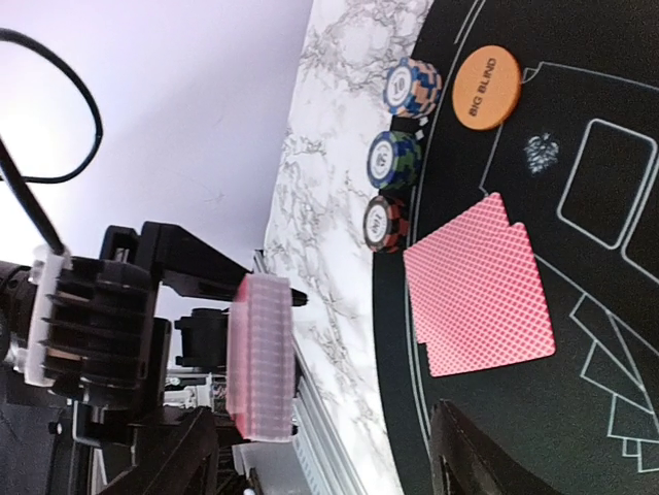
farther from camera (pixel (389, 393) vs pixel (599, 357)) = Pixel (389, 393).
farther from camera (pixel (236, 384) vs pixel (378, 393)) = Pixel (378, 393).
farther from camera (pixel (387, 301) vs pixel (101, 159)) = Pixel (101, 159).
